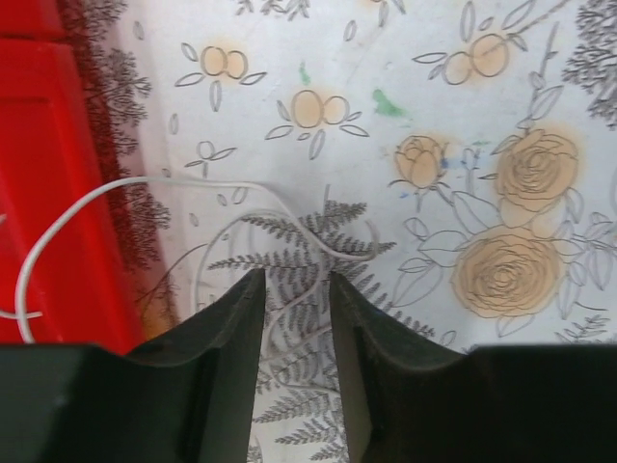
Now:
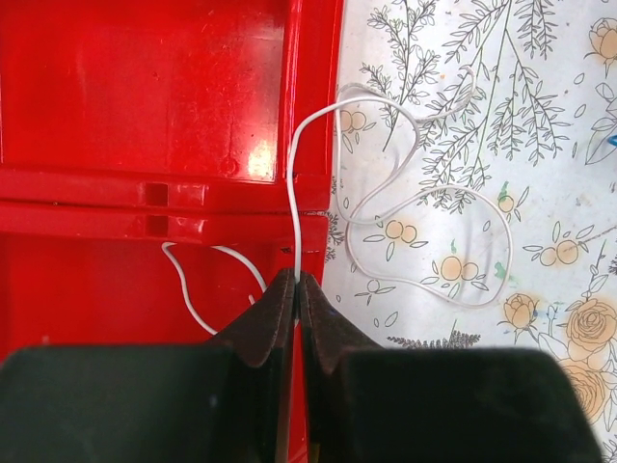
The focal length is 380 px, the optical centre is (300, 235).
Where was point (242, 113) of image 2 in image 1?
out of view
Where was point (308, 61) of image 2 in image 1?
out of view
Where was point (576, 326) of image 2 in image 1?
[510, 176]
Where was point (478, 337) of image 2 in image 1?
[364, 206]
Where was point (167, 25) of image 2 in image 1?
out of view
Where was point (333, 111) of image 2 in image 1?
out of view
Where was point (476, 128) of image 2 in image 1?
out of view
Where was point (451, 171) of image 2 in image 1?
out of view
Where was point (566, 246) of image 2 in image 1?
[486, 45]
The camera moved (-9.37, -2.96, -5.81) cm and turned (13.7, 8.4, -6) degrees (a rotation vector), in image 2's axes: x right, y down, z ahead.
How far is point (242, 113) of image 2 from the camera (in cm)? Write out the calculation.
In image 1: out of view, so can't triangulate
Estimated depth ≈ 18.8 cm
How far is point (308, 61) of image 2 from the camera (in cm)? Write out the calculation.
In image 1: out of view, so can't triangulate
Estimated depth ≈ 14.4 cm
